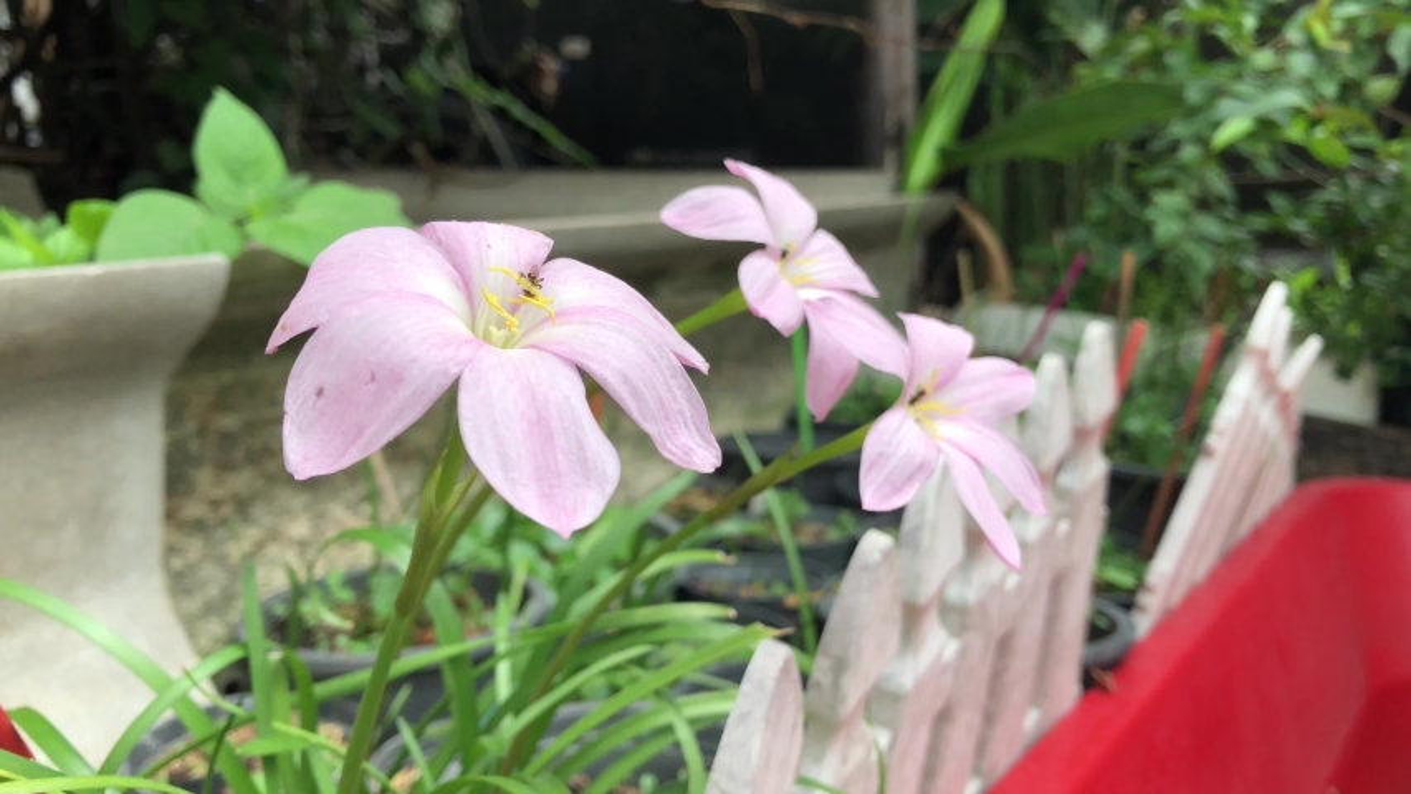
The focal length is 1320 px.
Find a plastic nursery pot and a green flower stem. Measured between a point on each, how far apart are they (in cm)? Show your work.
Plastic nursery pot: at (419, 679), depth ≈ 48.7 cm
Green flower stem: at (677, 541), depth ≈ 33.3 cm
Offset in the image plane ≈ 11.9 cm
Depth offset = 48.7 - 33.3 = 15.4 cm
Straight-line distance = √(offset in the image plane² + depth offset²) = √(11.9² + 15.4²) = 19.5 cm
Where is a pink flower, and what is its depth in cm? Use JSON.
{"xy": [492, 358], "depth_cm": 24.4}
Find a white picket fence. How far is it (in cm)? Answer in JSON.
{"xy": [1236, 462], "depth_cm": 60.8}
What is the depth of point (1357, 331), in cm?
76.1
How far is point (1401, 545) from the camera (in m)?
0.711
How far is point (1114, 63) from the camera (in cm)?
74.8
